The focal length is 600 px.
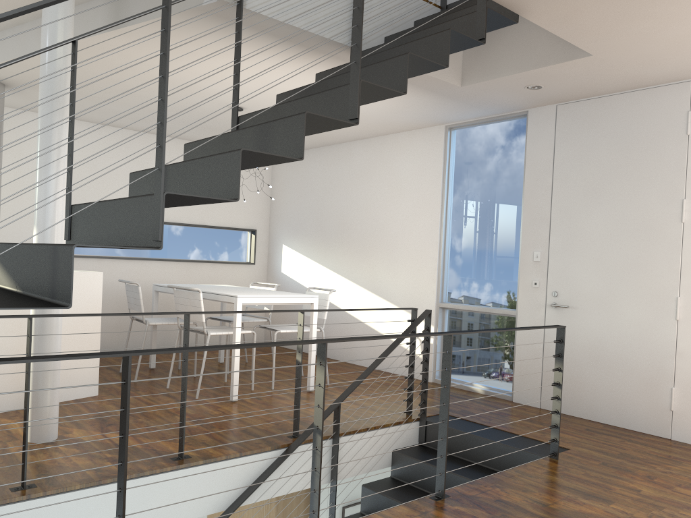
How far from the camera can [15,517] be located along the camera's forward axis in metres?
2.35

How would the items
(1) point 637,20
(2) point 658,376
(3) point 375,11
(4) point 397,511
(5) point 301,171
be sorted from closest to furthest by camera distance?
(4) point 397,511, (1) point 637,20, (3) point 375,11, (2) point 658,376, (5) point 301,171

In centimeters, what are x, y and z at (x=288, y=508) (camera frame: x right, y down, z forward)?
(-41, 168, 431)

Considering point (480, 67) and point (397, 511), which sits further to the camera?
point (480, 67)

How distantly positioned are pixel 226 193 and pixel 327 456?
196 centimetres

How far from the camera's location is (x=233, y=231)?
683 centimetres

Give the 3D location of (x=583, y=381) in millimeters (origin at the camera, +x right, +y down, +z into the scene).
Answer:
(1625, 730, 4086)

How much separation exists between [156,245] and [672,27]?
266cm

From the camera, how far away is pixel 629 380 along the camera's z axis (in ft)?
12.6

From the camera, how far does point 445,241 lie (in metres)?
5.10

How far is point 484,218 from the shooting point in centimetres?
482

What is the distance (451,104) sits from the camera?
4457 millimetres

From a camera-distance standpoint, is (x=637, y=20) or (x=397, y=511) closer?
(x=397, y=511)

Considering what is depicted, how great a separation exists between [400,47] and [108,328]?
14.3 feet

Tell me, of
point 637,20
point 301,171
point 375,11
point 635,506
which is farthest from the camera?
point 301,171

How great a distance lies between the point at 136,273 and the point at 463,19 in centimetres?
436

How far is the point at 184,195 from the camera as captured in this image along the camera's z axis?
5.82 feet

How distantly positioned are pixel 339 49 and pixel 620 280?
7.59ft

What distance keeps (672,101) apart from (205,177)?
121 inches

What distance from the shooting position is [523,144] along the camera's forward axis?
457 centimetres

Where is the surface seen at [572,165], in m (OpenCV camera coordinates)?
(1.59, -0.76, 4.18)

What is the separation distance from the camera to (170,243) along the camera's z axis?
634 cm
